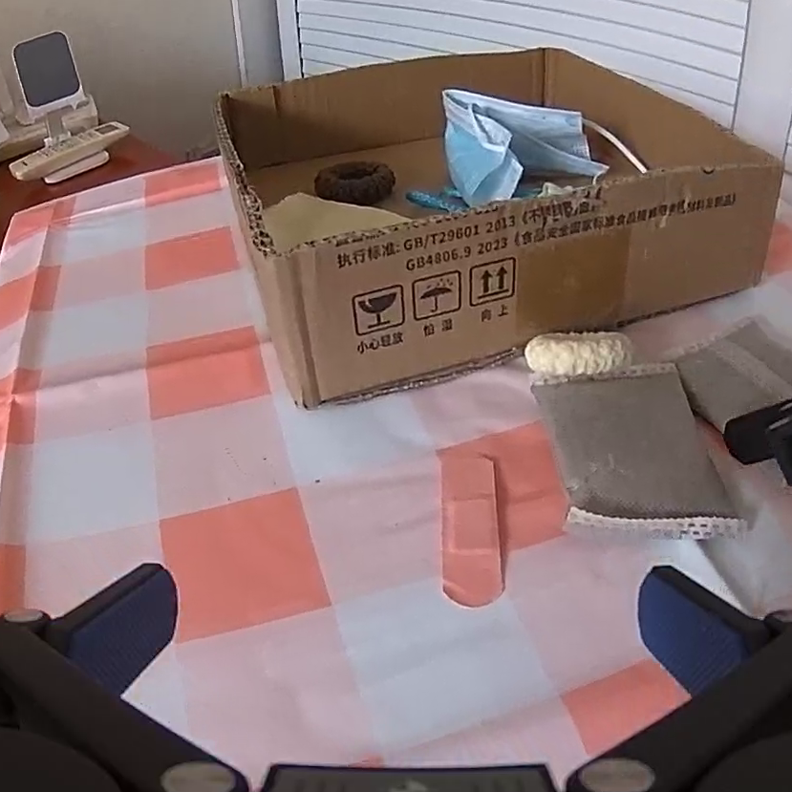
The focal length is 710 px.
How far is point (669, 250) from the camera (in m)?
0.300
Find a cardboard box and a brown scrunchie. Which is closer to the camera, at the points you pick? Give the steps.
Cardboard box: at (428, 297), depth ≈ 27.1 cm
Brown scrunchie: at (349, 181), depth ≈ 38.9 cm
Compare the depths: 27.1 < 38.9
Answer: cardboard box
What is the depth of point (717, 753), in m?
0.061
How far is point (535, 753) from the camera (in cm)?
18.0
